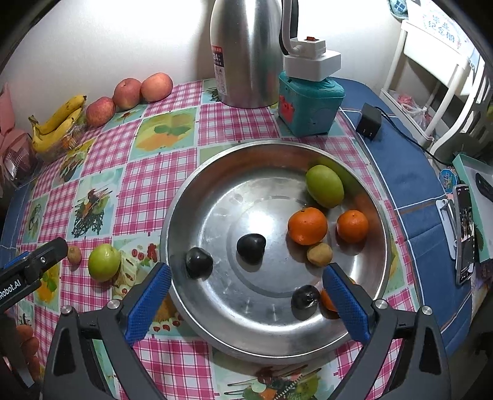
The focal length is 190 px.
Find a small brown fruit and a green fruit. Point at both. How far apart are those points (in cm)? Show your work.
Small brown fruit: pixel (319, 254), depth ≈ 16.5 cm
Green fruit: pixel (324, 185), depth ≈ 18.4 cm
Difference in the image plane ≈ 6.9 cm
Depth difference = 18.4 - 16.5 = 1.9 cm
Straight-line distance = √(difference in the image plane² + depth difference²) = √(6.9² + 1.9²) = 7.2 cm
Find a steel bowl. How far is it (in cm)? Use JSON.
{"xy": [250, 188], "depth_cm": 22.2}
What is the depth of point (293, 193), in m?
0.217
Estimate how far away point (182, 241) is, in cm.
18.0
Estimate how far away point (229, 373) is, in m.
0.131
